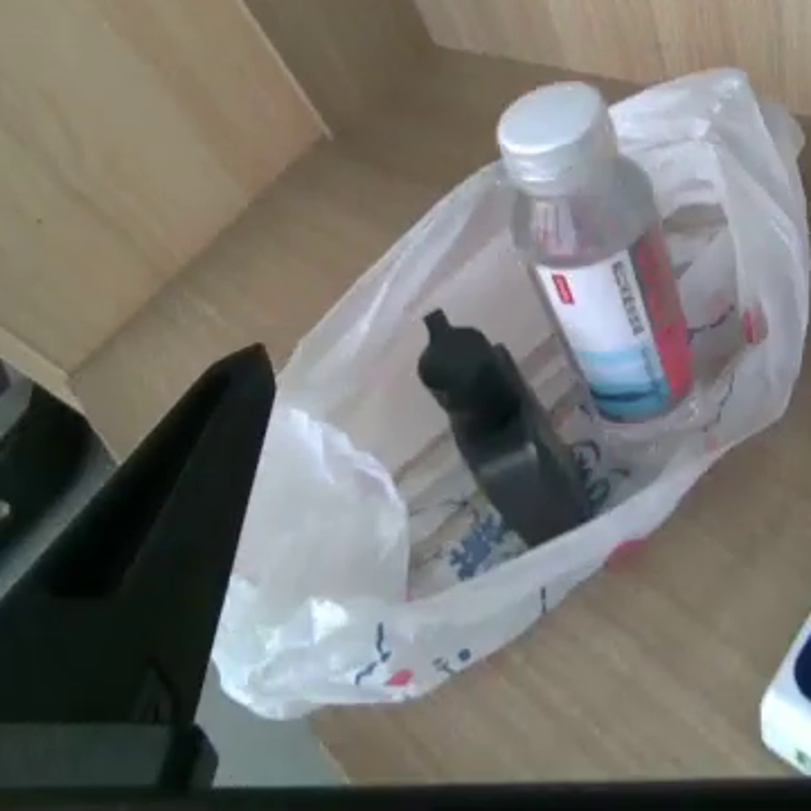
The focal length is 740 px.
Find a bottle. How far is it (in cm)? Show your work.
Location: (586, 235)
Opposite edges: (539, 281), (658, 223)
Apparent size = sqrt((658 - 539)^2 + (281 - 223)^2) = 132 px
Real size ≈ 5.3 cm
Distance from the camera = focal length * real size / apparent size = 740 * 5.3 / 132 = 29.7 cm
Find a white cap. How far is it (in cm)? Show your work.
Location: (557, 131)
Opposite edges: (503, 154), (609, 119)
Apparent size = sqrt((609 - 503)^2 + (154 - 119)^2) = 112 px
Real size ≈ 4.2 cm
Distance from the camera = focal length * real size / apparent size = 740 * 4.2 / 112 = 27.8 cm
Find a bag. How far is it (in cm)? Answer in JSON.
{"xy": [327, 643], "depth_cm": 31.1}
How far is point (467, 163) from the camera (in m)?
0.610
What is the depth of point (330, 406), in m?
0.403
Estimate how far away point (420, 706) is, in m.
0.353
